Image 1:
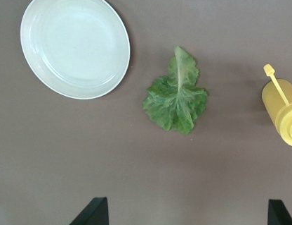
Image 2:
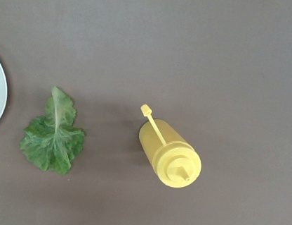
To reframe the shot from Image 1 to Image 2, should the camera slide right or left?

right

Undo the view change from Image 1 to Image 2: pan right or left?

left

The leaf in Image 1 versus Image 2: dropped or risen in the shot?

risen

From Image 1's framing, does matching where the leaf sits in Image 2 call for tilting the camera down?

no

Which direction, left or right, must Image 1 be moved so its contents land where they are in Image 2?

left

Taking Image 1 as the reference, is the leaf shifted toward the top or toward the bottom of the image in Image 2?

toward the bottom

